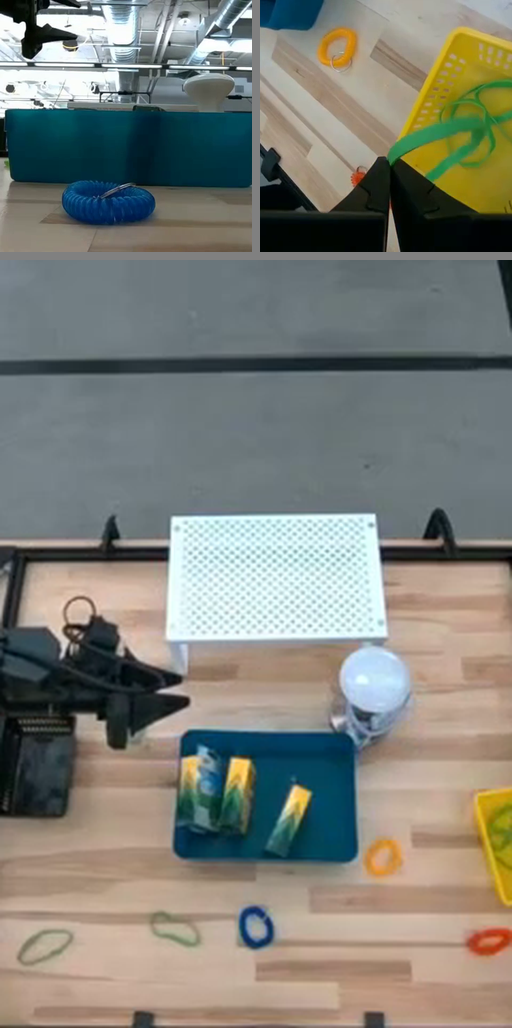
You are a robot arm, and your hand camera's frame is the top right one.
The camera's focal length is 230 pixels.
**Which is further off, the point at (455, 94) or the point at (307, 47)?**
The point at (307, 47) is farther.

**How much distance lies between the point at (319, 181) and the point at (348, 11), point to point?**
0.233 m

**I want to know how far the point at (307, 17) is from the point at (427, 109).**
Best guess: 0.193 m.

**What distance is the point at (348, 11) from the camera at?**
0.269 m from the camera.

